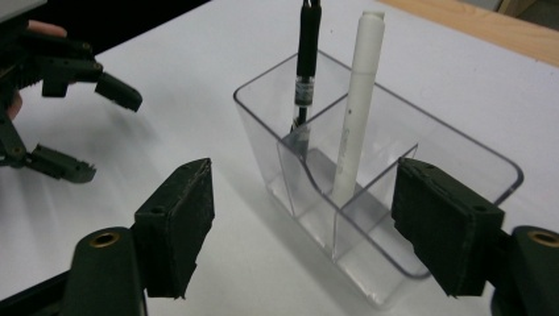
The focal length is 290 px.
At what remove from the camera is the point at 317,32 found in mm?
160

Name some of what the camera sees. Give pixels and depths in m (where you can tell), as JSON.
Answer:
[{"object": "white marker", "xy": [352, 111], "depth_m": 0.150}, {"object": "clear organizer", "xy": [375, 198]}, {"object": "black pen", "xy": [303, 73], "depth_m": 0.172}]

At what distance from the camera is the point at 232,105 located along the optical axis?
0.304 m

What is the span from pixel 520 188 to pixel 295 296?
0.182 meters

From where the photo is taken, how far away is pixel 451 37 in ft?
1.040

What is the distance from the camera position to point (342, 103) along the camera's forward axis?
169 mm

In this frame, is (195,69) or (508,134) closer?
(508,134)

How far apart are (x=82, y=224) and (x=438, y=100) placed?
0.338 metres

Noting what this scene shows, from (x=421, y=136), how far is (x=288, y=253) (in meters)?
0.119

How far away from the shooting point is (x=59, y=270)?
221 millimetres

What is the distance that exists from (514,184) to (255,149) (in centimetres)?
13.4

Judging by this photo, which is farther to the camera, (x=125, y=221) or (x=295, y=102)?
(x=125, y=221)

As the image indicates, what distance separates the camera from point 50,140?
311mm

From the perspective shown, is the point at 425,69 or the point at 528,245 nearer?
the point at 528,245

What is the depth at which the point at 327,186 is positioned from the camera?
231 millimetres

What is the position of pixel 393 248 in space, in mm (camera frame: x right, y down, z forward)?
(80, 62, 198)

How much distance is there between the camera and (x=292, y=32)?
36.9 cm

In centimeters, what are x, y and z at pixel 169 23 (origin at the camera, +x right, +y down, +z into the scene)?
(-16.4, -20.4, 42.8)
